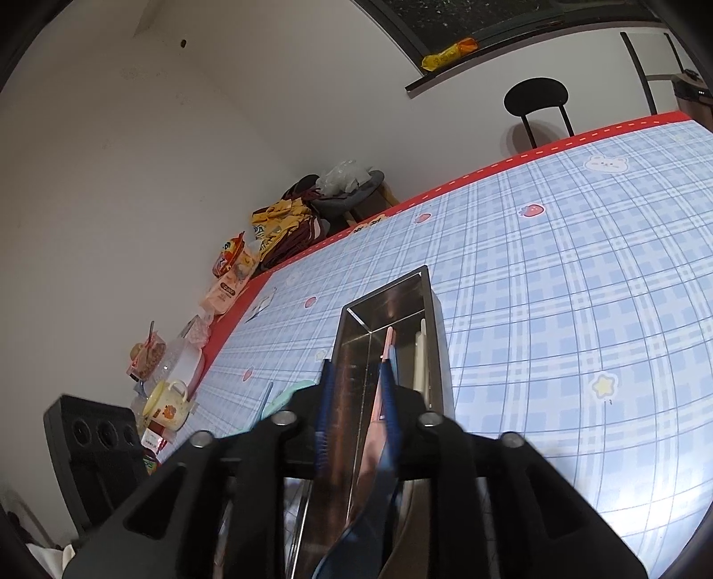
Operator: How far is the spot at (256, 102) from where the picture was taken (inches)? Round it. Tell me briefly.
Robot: Maybe 43 inches.
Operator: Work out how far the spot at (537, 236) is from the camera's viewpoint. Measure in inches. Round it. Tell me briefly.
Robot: Somewhere near 9 inches.
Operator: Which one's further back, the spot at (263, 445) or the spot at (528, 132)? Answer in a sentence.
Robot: The spot at (528, 132) is deeper.
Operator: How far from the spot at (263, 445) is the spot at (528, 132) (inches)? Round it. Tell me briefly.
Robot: Close to 42 inches.
